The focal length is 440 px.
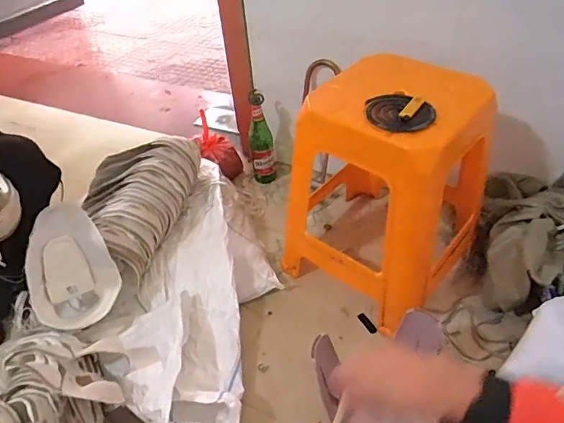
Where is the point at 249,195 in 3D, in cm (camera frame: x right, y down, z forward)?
(-10.0, -5.0, 138.2)

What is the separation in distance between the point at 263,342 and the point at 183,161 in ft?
1.660

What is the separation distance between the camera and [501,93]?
1.466 m

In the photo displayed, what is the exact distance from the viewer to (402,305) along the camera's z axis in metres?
0.950

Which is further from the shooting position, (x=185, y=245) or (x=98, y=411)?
(x=185, y=245)

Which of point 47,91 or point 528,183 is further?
point 47,91

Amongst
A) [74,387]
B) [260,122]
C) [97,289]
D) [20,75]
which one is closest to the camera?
[74,387]

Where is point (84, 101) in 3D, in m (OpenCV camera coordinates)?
(-0.963, -0.538, 2.159)

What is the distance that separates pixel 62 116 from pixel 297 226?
1.175 meters

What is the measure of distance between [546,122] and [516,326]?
0.729 metres

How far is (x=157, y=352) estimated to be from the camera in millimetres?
933

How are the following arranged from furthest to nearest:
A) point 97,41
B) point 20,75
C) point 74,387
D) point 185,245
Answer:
1. point 97,41
2. point 20,75
3. point 185,245
4. point 74,387

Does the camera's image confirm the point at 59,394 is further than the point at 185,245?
No

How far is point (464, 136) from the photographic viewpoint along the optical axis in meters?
0.791

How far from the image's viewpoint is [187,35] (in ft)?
8.248

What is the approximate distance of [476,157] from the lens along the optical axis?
0.946 meters

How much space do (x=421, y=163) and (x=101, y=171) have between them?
2.787 feet

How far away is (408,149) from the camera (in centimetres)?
71.4

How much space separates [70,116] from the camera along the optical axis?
5.577 ft

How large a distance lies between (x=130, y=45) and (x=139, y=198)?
1.718 meters

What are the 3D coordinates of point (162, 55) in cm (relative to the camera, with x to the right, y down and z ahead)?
(-62.7, -82.3, 233.1)

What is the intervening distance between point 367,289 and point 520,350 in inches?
12.44

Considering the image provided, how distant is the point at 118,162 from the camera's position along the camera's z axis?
1.181 m
